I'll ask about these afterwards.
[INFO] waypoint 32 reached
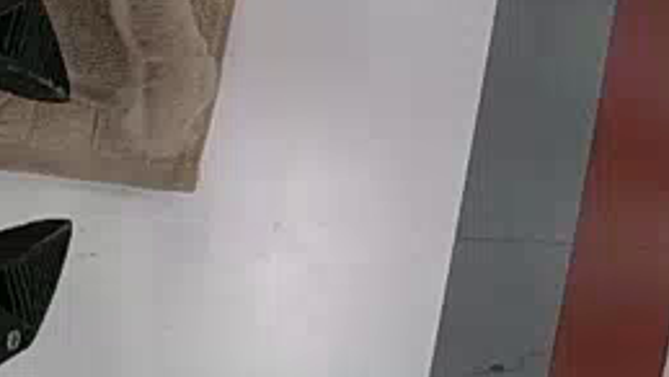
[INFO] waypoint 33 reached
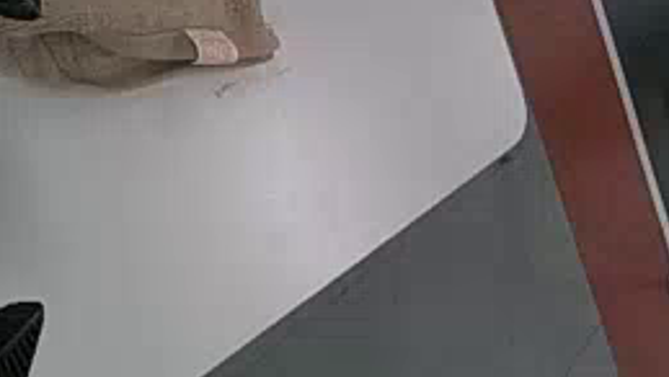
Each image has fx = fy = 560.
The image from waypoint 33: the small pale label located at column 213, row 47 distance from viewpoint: 29.2 cm
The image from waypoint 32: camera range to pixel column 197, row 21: 27.8 cm
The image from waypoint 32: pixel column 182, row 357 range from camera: 31.7 cm
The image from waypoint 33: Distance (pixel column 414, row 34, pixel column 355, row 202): 15.1 cm
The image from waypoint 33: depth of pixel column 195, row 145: 30.3 cm
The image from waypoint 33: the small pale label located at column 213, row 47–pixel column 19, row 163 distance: 11.5 cm
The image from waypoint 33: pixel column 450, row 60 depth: 47.1 cm
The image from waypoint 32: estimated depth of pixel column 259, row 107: 32.1 cm
